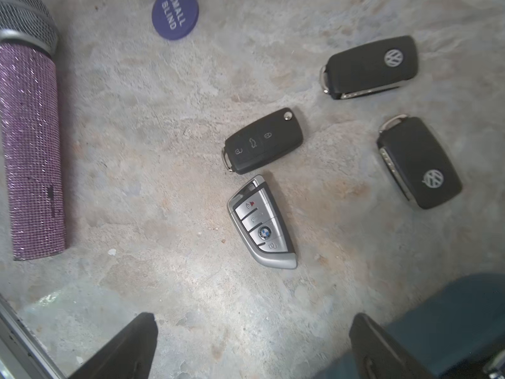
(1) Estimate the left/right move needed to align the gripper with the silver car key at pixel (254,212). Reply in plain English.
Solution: From here, 0.2 centimetres to the right.
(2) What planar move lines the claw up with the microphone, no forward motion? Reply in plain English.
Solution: 22.5 centimetres to the left and 14.2 centimetres up in the gripper's frame.
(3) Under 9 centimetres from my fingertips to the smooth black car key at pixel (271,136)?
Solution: No.
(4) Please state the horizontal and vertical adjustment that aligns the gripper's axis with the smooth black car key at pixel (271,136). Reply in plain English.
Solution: The alignment correction needed for the smooth black car key at pixel (271,136) in the gripper frame is 1.6 centimetres to the right and 5.3 centimetres up.
